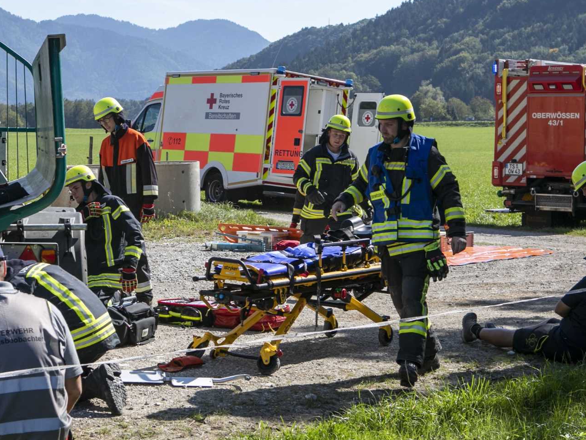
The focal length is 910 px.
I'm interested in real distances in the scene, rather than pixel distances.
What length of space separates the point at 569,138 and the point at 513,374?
9.86m

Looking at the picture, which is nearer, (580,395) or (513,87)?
(580,395)

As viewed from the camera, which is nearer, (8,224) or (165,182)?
(8,224)

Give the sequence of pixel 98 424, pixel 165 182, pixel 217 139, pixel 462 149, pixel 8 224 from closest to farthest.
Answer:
pixel 98 424, pixel 8 224, pixel 165 182, pixel 217 139, pixel 462 149

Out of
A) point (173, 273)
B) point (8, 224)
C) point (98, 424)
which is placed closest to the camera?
point (98, 424)

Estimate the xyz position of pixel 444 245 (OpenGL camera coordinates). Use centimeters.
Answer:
(177, -30, -1066)

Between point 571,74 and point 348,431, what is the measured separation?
11.8 meters

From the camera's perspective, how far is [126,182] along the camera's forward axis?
8.65 meters

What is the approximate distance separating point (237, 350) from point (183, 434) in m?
1.73

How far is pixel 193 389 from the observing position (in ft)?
18.0

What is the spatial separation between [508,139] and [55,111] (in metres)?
11.1

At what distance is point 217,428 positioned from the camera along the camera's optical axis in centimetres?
471

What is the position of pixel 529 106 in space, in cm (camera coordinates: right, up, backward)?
(397, 190, -1539)

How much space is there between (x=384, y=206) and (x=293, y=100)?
1147 cm

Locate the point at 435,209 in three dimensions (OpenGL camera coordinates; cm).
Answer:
(91, 7, -586)

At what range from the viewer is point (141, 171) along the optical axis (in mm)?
8576

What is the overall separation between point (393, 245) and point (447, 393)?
1095 mm

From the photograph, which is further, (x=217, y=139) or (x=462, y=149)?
(x=462, y=149)

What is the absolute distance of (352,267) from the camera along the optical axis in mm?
6773

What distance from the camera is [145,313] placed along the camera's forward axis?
663cm

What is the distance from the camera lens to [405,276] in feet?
18.7

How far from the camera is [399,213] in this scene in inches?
226

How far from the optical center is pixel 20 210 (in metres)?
6.00
